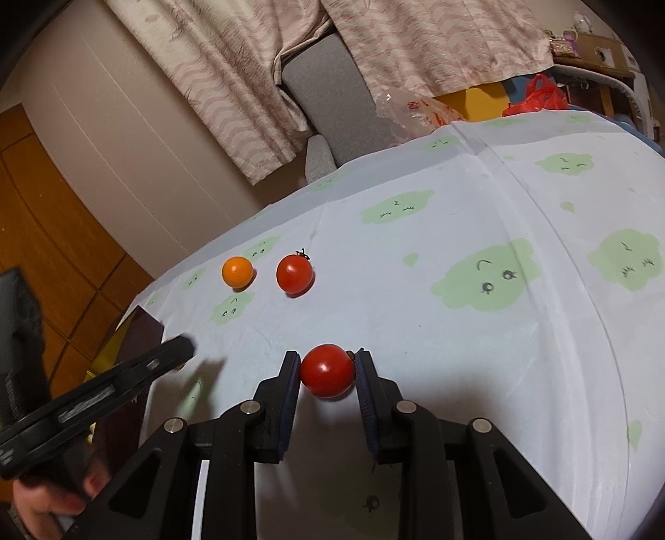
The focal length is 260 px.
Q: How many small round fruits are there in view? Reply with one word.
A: Three
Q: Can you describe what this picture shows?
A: A black gripper is closing around a red tomato on a white cloth with green cartoon faces, with more small tomatoes behind it and a curtain in the background.
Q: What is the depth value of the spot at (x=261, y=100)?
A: 75.2 centimeters
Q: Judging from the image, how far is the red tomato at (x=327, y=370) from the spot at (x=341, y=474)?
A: 5.2 centimeters
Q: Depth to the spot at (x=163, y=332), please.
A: 32.6 centimeters
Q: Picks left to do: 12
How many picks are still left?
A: There are 12 picks left.
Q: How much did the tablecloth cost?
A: Can't tell from the photo.
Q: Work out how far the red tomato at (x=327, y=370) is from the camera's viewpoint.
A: 10.8 centimeters
